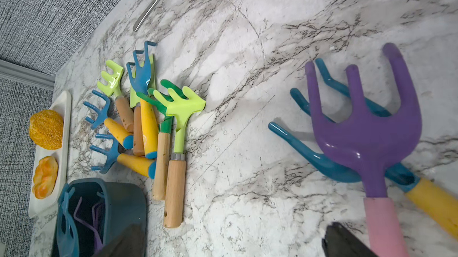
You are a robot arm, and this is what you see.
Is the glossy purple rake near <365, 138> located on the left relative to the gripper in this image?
nope
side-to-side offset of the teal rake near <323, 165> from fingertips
right: 8.0 centimetres
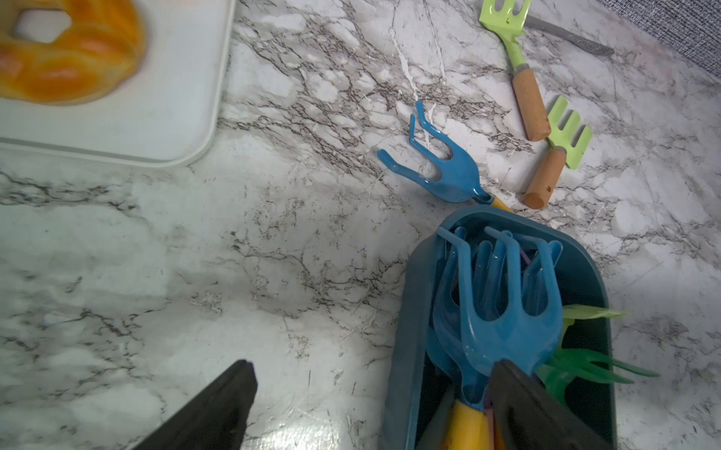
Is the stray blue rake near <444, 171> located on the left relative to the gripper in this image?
nope
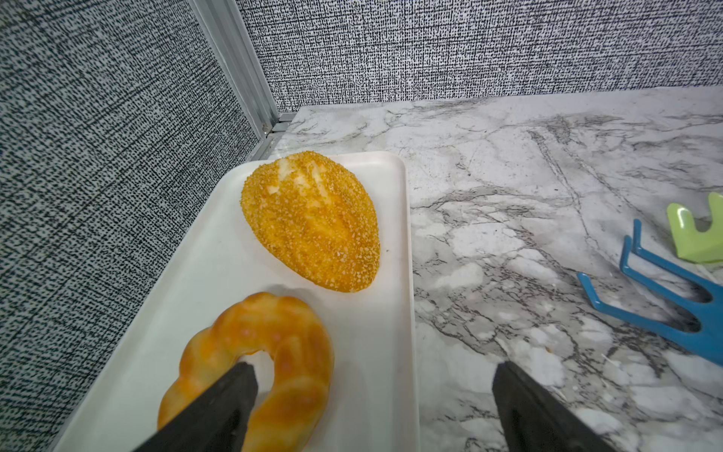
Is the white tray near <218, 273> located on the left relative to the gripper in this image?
yep
